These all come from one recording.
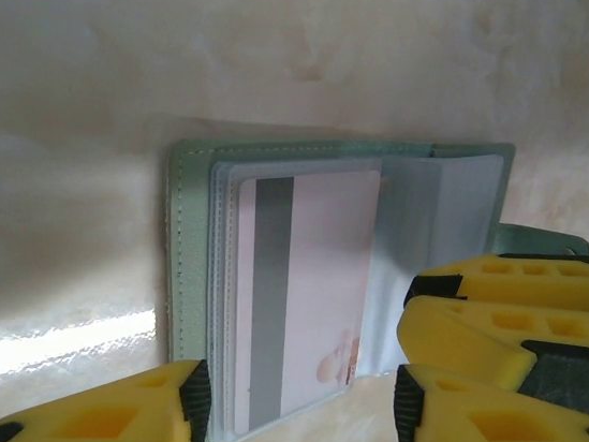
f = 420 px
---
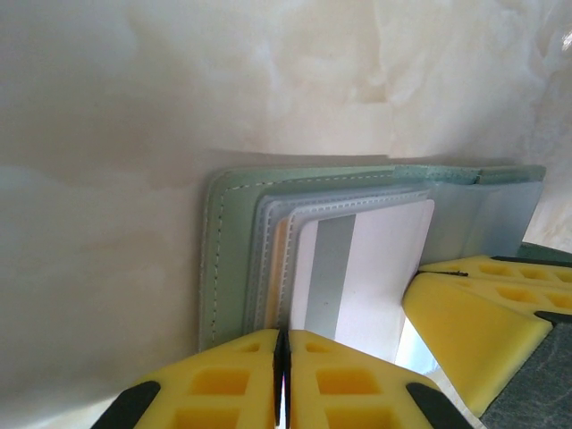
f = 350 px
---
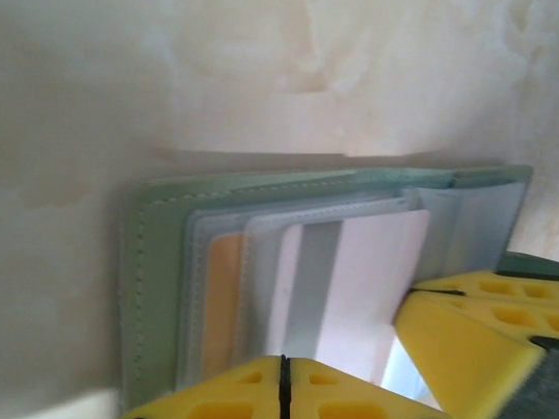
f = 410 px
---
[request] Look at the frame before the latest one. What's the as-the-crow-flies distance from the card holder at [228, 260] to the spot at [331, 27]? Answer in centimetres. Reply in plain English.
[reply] Straight line: 5.7 cm.
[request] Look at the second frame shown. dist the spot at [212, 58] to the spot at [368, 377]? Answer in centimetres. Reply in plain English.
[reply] They're about 6.8 cm apart.
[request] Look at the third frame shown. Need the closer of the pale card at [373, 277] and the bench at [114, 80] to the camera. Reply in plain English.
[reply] The bench is closer.
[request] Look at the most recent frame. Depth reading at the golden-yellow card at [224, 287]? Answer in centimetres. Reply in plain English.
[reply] The golden-yellow card at [224, 287] sits about 8.8 cm away.
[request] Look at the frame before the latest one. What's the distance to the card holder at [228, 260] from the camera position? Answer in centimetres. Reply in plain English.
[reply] 8.1 cm or so.
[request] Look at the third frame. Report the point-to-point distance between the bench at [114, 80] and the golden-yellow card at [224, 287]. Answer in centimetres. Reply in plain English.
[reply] I'd say 4.5 cm.
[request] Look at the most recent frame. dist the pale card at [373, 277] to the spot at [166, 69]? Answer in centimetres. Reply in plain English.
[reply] I get 7.7 cm.
